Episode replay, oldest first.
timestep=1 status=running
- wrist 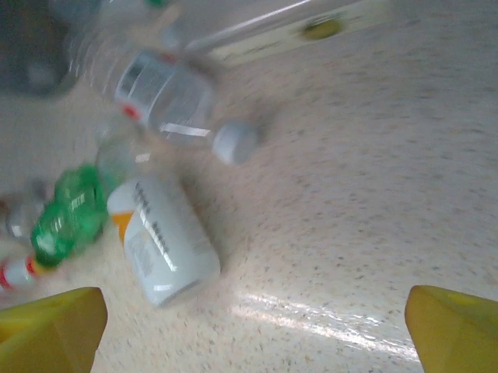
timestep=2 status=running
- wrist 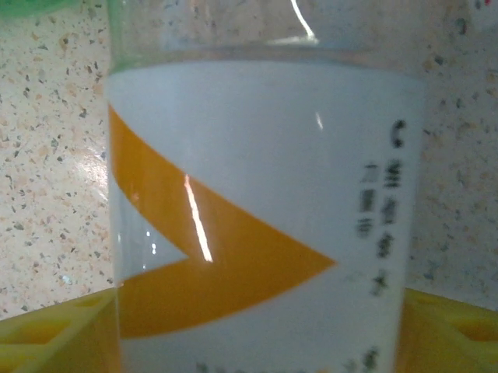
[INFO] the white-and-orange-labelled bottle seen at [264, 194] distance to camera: 42 mm
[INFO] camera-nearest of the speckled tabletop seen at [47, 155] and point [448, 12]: point [448, 12]
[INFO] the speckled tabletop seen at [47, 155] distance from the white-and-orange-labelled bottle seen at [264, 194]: 114 mm
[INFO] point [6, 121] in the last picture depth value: 118 mm
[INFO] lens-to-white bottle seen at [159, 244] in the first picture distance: 230 mm
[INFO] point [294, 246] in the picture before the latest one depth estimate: 242 mm
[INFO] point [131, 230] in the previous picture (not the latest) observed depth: 239 mm
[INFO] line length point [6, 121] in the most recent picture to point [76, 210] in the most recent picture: 44 mm
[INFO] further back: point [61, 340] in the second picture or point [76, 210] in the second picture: point [76, 210] in the second picture
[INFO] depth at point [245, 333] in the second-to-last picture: 267 mm
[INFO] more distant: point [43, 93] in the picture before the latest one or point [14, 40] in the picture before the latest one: point [43, 93] in the picture before the latest one
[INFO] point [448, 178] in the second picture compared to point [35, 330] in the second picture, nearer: point [35, 330] in the second picture
